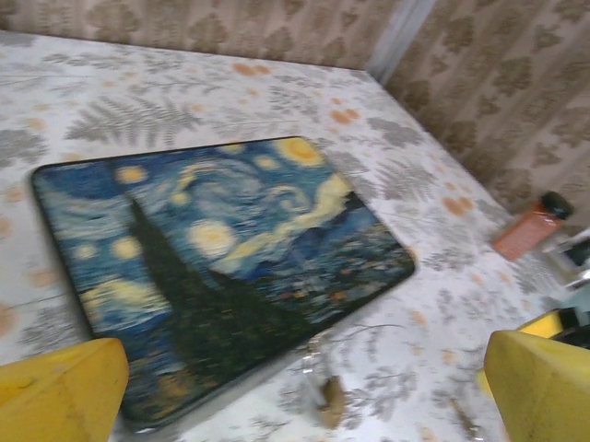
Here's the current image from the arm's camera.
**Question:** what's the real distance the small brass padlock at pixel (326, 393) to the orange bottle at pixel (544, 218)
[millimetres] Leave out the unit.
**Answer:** 393

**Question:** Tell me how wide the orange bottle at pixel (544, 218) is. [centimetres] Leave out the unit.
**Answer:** 4.2

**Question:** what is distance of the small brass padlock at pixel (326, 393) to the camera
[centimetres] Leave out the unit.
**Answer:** 26.9

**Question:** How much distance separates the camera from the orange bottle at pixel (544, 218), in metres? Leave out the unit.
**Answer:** 0.474

